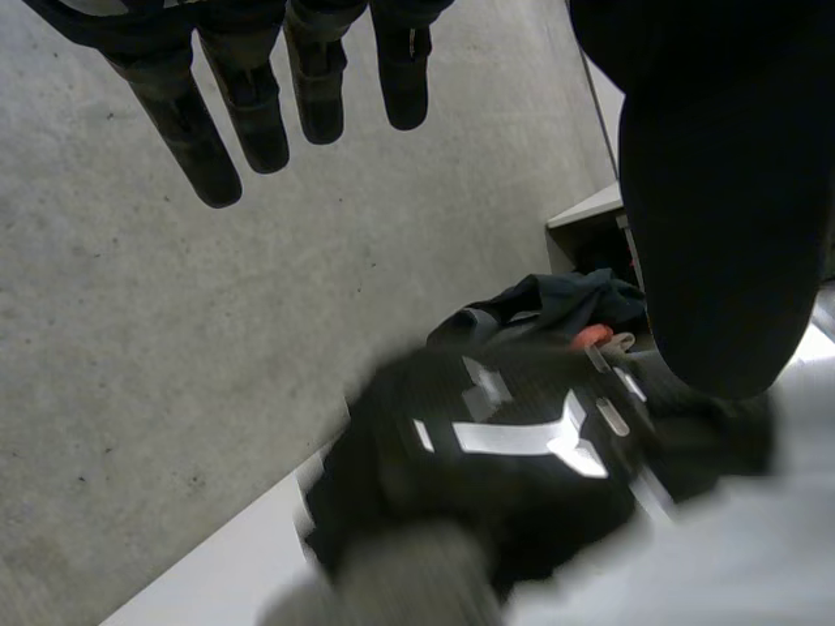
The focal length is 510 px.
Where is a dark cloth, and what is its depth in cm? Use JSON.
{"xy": [557, 305], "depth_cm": 58.6}
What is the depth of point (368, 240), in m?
1.032
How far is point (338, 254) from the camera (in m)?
0.959
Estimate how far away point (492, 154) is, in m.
1.525
